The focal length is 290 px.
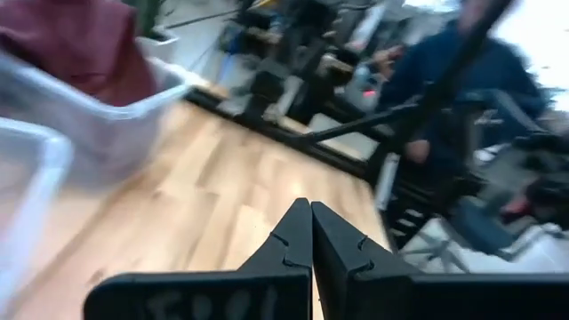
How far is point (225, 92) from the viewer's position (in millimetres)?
828

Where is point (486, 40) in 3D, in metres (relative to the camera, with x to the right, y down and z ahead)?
(0.418, -0.256, 0.595)

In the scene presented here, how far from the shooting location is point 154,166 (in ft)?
1.623

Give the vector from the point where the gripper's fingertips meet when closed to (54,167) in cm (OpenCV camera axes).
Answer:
(-20.1, -1.5, 12.5)

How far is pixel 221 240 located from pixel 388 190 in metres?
0.515

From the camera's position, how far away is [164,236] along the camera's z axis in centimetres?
39.5

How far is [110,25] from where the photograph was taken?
39.2 cm

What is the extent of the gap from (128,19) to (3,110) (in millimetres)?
192

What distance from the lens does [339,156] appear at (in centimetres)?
83.5

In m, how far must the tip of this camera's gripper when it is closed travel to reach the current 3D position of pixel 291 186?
0.537

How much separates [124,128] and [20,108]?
0.120 meters

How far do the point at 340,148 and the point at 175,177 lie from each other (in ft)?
1.647

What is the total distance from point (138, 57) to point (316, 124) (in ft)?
2.530

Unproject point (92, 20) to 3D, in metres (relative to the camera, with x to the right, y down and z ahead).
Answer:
(-0.267, -0.196, 0.391)

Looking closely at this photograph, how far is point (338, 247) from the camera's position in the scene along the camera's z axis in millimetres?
71

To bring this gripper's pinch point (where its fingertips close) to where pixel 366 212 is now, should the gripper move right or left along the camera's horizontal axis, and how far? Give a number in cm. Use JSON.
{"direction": "right", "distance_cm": 18.6}

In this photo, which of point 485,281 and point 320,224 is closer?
point 485,281

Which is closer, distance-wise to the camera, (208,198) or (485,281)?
(485,281)

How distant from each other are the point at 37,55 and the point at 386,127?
2.340 feet

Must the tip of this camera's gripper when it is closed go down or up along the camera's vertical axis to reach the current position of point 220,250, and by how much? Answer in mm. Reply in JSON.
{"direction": "down", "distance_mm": 108}

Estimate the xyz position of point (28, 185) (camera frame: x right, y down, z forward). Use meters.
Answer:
(-0.330, 0.029, 0.364)

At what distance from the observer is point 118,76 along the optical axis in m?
0.415

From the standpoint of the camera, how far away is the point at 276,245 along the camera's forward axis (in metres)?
0.070

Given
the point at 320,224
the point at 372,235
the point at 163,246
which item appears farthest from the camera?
the point at 372,235

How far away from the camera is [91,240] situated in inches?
13.57

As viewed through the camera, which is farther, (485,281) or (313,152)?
(313,152)

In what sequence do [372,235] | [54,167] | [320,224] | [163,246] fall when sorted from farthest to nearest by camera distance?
1. [372,235]
2. [163,246]
3. [54,167]
4. [320,224]
